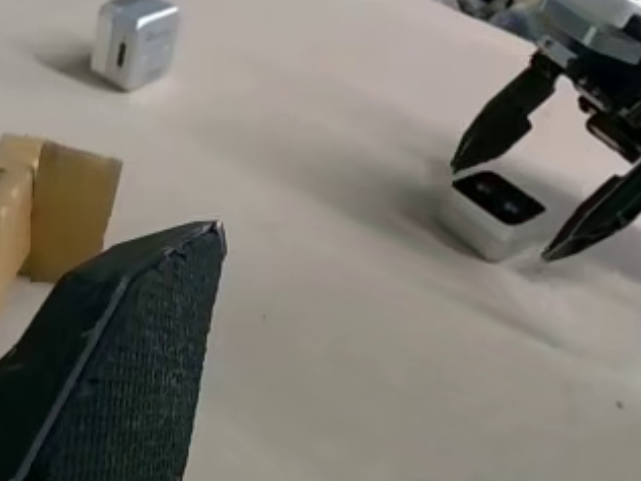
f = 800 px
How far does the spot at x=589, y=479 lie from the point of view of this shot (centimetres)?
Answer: 27.0 centimetres.
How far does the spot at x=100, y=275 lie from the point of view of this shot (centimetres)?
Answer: 8.1 centimetres.
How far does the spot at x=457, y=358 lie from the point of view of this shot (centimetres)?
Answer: 30.6 centimetres.
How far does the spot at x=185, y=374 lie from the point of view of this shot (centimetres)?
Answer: 9.2 centimetres.
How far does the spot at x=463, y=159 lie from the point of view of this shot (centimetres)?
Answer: 40.1 centimetres.
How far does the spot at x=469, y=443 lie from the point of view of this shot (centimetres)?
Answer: 27.0 centimetres.
